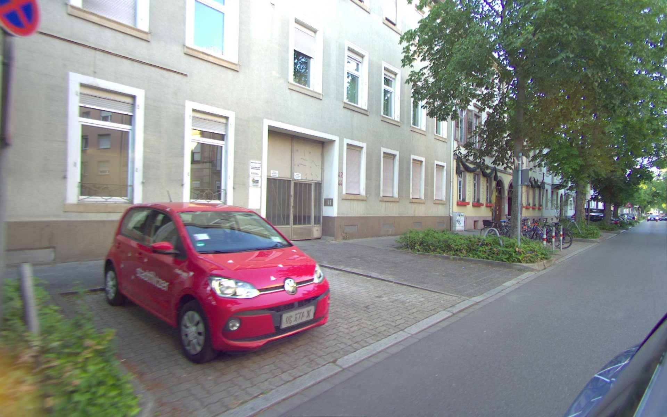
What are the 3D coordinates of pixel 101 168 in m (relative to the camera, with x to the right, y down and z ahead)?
(-5.12, -0.78, 7.77)

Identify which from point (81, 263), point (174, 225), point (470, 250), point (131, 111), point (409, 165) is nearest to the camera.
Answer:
point (174, 225)

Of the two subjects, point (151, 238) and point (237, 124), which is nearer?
point (151, 238)

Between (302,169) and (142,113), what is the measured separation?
5.66 meters

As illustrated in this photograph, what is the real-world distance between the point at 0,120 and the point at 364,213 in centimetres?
1110

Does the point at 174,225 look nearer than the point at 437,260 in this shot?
Yes

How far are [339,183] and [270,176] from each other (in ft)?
9.47

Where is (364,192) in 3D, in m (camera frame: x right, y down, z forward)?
(1.49, -0.47, 14.33)

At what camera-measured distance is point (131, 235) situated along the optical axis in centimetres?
465

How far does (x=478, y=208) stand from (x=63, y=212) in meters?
22.3

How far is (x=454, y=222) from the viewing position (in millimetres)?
20162

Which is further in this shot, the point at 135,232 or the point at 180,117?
the point at 180,117

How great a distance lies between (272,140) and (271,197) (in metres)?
1.83

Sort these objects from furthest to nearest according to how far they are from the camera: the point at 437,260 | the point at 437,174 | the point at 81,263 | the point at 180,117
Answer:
the point at 437,174 > the point at 437,260 > the point at 180,117 > the point at 81,263

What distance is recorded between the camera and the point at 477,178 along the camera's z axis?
23663mm

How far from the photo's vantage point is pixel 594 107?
9111 millimetres

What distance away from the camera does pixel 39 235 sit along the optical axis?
6.82 m

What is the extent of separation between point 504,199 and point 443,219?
1155 cm

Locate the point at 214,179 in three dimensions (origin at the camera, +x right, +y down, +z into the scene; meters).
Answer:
(-3.23, -0.69, 9.71)

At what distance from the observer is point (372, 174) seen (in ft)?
48.2

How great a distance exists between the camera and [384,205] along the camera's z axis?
15.3 m

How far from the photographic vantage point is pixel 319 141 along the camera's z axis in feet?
43.4

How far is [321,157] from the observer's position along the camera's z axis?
43.8 feet
